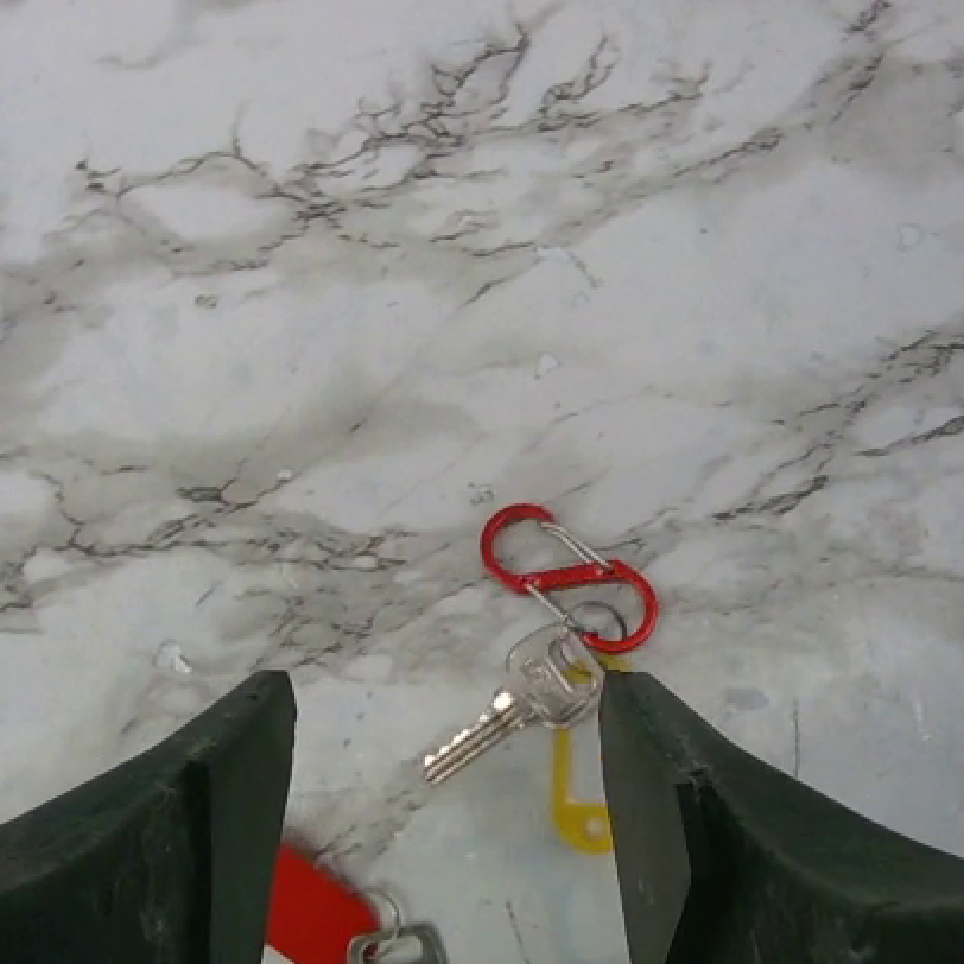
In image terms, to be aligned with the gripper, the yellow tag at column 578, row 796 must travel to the left.
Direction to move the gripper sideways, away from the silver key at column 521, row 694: left.
